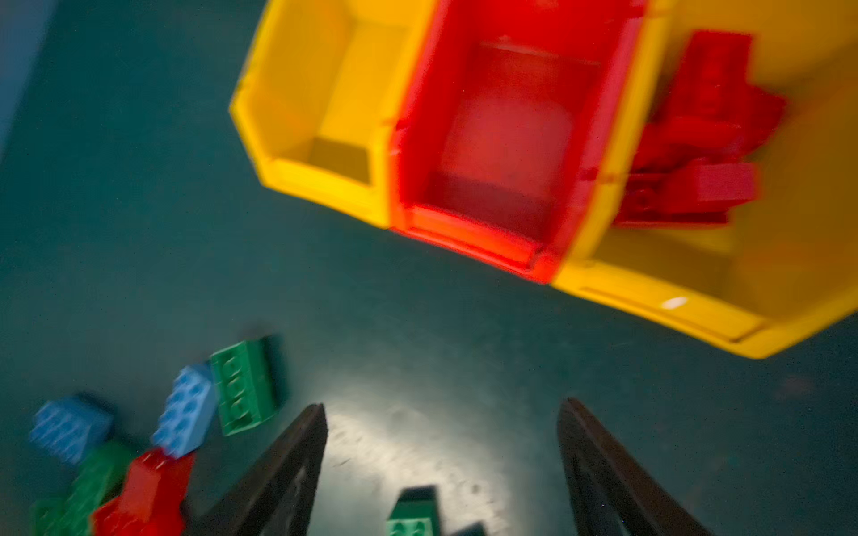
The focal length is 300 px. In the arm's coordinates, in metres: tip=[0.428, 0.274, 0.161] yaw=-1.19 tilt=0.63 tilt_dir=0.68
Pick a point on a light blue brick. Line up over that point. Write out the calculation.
Light blue brick: pixel (192, 403)
Going straight down, the gripper lands at: (465, 343)
Gap right in the picture: about -0.237 m
Gap up in the picture: about -0.052 m
Picture right, in the arm's axes = (cos(yaw), sin(yaw)) = (cos(-1.19), sin(-1.19)) = (0.372, -0.928)
Picture up, in the arm's axes = (-sin(yaw), cos(yaw)) = (0.928, 0.372)
Move = gap right * picture right + gap up * picture up = -0.237 * (0.372, -0.928) + (-0.052) * (0.928, 0.372) = (-0.136, 0.201) m
New position = tip + move = (0.428, 0.274) + (-0.136, 0.201) = (0.292, 0.475) m
Distance to move = sqrt((-0.136)^2 + 0.201^2) = 0.243 m
Lined up before the move (within 0.02 m)? 0.243 >= 0.02, so no
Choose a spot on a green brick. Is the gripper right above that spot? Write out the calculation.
Green brick: pixel (239, 367)
Going straight down, the gripper lands at: (465, 343)
Gap right in the picture: about -0.188 m
Gap up in the picture: about -0.021 m
Picture right, in the arm's axes = (cos(yaw), sin(yaw)) = (cos(-1.19), sin(-1.19)) = (0.372, -0.928)
Picture up, in the arm's axes = (-sin(yaw), cos(yaw)) = (0.928, 0.372)
Move = gap right * picture right + gap up * picture up = -0.188 * (0.372, -0.928) + (-0.021) * (0.928, 0.372) = (-0.089, 0.167) m
New position = tip + move = (0.428, 0.274) + (-0.089, 0.167) = (0.339, 0.441) m
Distance to move = sqrt((-0.089)^2 + 0.167^2) = 0.189 m
Lined up (within 0.02 m)? 0.189 >= 0.02, so no
